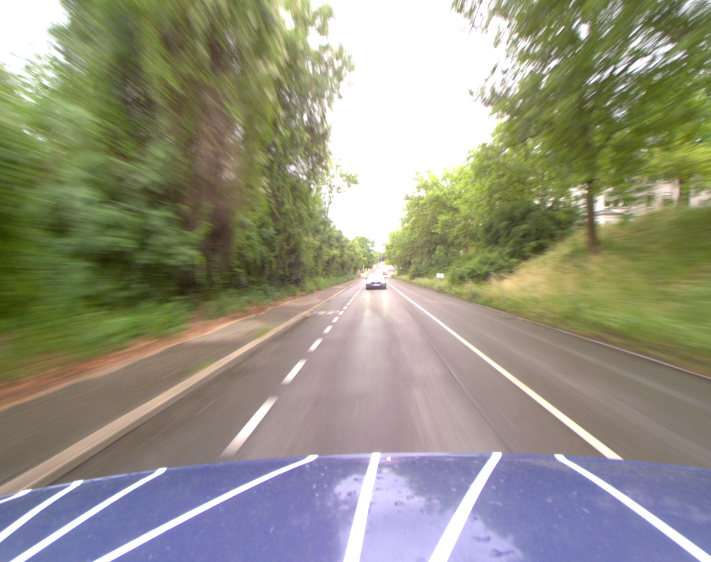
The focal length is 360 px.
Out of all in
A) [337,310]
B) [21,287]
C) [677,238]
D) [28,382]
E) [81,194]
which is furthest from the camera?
[337,310]

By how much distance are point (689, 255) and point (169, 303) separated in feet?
46.9

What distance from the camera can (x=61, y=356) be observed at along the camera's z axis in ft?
18.6

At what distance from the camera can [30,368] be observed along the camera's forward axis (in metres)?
5.35

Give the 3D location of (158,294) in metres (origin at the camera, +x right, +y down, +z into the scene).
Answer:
(-5.12, 0.36, 9.77)

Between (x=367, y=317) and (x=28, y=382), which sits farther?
(x=367, y=317)

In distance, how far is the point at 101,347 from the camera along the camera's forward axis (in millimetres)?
6135

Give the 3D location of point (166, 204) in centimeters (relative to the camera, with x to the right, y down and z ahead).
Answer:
(-473, -193, 932)

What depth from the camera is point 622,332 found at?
25.1ft

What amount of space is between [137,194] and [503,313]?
12811mm

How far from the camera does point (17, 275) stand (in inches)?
244

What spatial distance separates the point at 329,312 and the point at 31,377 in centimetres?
1018

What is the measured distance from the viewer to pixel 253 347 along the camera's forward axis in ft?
25.8

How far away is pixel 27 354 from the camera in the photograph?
18.0 ft

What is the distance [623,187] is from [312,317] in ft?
35.1

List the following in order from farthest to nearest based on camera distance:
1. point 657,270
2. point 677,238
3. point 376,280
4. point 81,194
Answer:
point 376,280
point 677,238
point 657,270
point 81,194

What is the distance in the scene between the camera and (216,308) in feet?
37.1

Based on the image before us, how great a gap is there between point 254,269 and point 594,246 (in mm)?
14000

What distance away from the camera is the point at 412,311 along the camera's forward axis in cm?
1437

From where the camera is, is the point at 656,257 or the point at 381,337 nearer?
the point at 381,337

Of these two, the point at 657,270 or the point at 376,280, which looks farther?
the point at 376,280

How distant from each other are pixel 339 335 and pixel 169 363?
4069 millimetres

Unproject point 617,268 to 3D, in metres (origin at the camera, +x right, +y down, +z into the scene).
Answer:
(8.57, -0.41, 11.10)
